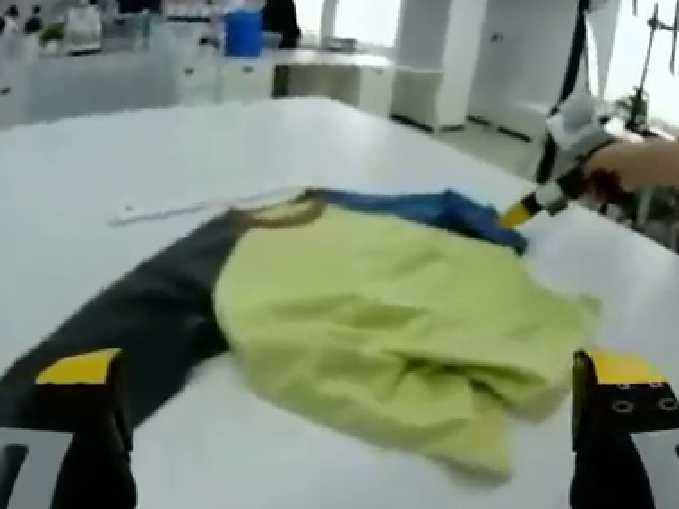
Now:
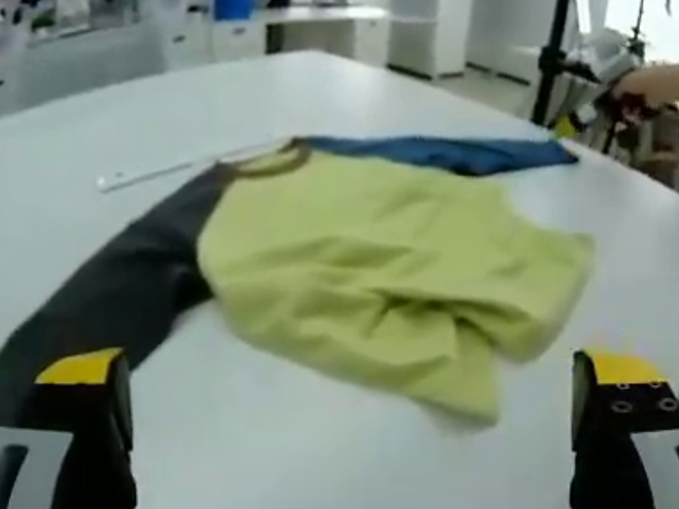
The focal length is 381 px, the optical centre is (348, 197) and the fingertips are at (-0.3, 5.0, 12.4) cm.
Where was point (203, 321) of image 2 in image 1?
[219, 374]
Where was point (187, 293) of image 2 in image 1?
[202, 343]
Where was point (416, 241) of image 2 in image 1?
[431, 302]
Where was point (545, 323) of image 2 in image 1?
[555, 386]
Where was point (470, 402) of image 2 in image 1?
[484, 460]
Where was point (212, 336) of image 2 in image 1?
[229, 390]
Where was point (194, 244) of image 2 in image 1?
[209, 293]
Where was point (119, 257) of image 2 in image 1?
[130, 297]
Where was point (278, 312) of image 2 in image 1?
[299, 371]
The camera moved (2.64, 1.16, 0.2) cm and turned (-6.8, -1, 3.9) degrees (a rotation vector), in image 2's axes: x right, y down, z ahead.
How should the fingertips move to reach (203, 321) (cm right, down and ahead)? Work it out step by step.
Match in image 1: (219, 374)
Lens distortion: large, but it has little effect on this depth
With the camera's turn undone = (219, 374) rotated by (6.8, 1, -3.9) degrees = (242, 328)
Shift in x = 242 - 203 = 39 px
Pixels from centre = 242 - 348 = -106 px
Depth = (focal length * move right - pixels from centre * move ahead) / shift = (381 * 2.64 - (-106) * 0.2) / 39 = (1005.84 - (-21.2)) / 39 = 1027.04 / 39 = 26.3 cm
Right of the camera ≈ -11.0 cm
Down from the camera ≈ 9.4 cm
Offset = (right, down, depth) - fingertips = (-11.0, 9.4, 26.3) - (-0.3, 5.0, 12.4) = (-10.7, 4.4, 13.9) cm
Is that point where the fingertips would close? no
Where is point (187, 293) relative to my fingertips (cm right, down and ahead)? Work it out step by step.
Match in image 1: (202, 343)
Lens distortion: large, but it has little effect on this depth
With the camera's turn undone = (202, 343) rotated by (6.8, 1, -3.9) degrees = (223, 301)
Shift in x = 223 - 187 = 36 px
Pixels from centre = 223 - 348 = -125 px
Depth = (focal length * move right - pixels from centre * move ahead) / shift = (381 * 2.64 - (-125) * 0.2) / 36 = (1005.84 - (-25)) / 36 = 1030.84 / 36 = 28.6 cm
Right of the camera ≈ -13.3 cm
Down from the camera ≈ 7.8 cm
Offset = (right, down, depth) - fingertips = (-13.3, 7.8, 28.6) - (-0.3, 5.0, 12.4) = (-13.0, 2.8, 16.2) cm
Is that point where the fingertips would close? no
